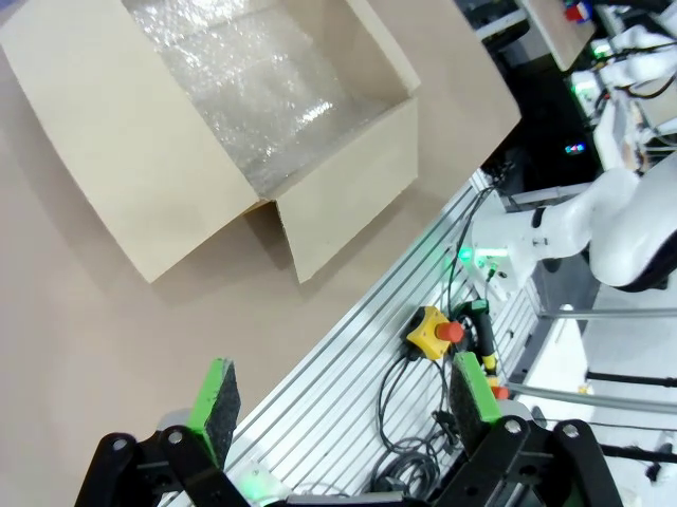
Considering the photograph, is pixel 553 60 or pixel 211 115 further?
pixel 553 60

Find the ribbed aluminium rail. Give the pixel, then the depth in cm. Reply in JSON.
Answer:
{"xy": [344, 354], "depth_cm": 64.6}

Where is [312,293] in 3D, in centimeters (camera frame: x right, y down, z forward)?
(-3.0, 4.1, 46.8)

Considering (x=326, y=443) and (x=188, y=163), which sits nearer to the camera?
(x=188, y=163)

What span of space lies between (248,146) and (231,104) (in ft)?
0.186

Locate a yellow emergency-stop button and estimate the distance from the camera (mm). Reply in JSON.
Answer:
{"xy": [433, 331], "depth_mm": 697}

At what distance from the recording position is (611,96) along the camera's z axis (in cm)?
168.7

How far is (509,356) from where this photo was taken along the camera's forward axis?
3.077ft

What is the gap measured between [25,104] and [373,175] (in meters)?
0.411

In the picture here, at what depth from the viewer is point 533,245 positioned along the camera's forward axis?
0.754 m

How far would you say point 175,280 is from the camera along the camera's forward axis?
0.380 metres

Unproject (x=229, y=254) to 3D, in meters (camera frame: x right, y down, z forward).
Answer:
(-0.119, -0.006, 0.415)

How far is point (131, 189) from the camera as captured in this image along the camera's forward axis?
30.5 cm

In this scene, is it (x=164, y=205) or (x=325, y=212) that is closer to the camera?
(x=164, y=205)

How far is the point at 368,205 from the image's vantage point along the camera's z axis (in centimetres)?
45.4

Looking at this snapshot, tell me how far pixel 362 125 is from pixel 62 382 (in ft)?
1.468

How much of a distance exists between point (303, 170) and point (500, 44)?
6.489 ft

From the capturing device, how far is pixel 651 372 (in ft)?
7.004

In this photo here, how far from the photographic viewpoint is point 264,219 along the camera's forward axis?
0.440 metres
